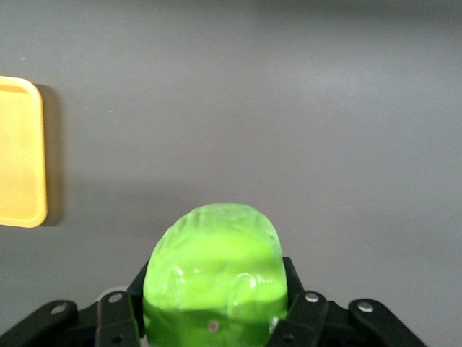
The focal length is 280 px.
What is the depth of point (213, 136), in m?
0.484
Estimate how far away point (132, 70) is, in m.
0.468
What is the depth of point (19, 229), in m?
0.539
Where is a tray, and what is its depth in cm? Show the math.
Pixel: (23, 182)
Edge pixels: (23, 79), (23, 226)
Apparent size = 226 - 79 = 147 px
True size ≈ 26.1 cm
Distance from the camera = focal length × true size / apparent size = 280 × 26.1 / 147 = 49.7 cm
